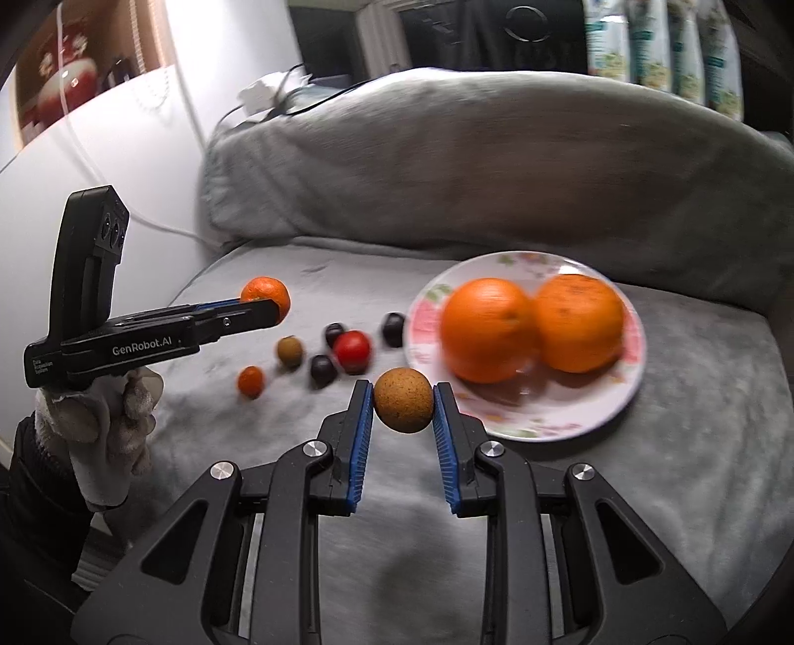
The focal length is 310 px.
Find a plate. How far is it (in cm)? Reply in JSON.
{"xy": [544, 404], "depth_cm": 17.9}
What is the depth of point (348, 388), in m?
0.232
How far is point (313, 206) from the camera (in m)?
0.376
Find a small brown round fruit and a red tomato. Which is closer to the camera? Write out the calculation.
Small brown round fruit: at (403, 393), depth: about 10.9 cm
Red tomato: at (351, 348), depth: about 23.2 cm
Depths: 10.9 < 23.2
Closer: small brown round fruit
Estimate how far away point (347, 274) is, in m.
0.348
